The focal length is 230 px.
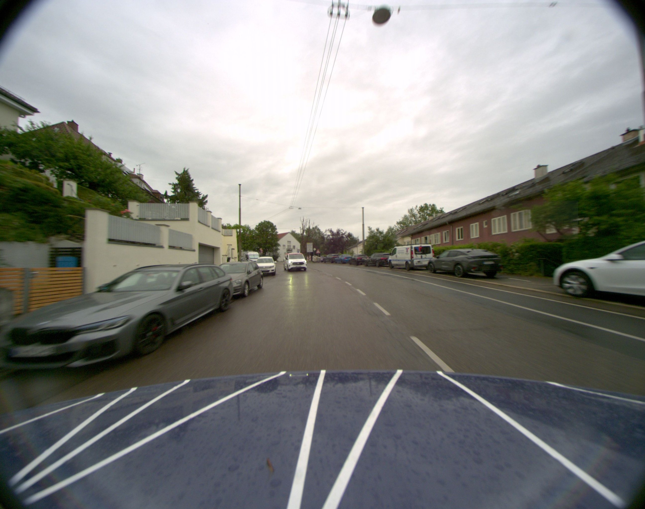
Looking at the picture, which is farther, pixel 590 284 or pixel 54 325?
pixel 590 284

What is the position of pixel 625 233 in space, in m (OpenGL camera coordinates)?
(10.41, 0.80, -7.82)

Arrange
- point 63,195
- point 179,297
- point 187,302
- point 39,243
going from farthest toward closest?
point 63,195 > point 39,243 > point 187,302 > point 179,297

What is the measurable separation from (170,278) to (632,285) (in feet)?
34.6

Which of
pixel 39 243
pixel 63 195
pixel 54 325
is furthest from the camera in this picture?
pixel 63 195

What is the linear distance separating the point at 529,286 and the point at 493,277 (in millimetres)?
2825

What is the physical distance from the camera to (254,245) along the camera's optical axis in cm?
7322

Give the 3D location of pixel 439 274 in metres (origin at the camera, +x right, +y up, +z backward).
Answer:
(6.95, -1.05, -13.58)

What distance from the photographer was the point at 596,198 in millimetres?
8113

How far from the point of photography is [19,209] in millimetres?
6918

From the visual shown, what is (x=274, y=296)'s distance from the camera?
959cm

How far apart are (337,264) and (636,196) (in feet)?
91.6

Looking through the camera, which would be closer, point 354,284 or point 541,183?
point 354,284

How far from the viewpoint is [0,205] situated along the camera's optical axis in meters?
6.81

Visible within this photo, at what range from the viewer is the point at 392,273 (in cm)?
1669

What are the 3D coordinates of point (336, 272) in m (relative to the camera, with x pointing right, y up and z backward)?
(1.13, -1.33, -19.55)

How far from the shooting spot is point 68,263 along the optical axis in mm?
6647

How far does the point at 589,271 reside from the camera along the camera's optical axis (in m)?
5.99

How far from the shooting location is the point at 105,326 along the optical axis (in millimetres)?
3301

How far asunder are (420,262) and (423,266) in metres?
0.38

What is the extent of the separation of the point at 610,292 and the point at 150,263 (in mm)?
14592

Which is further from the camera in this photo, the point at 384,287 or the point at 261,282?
the point at 261,282

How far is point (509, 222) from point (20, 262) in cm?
2701
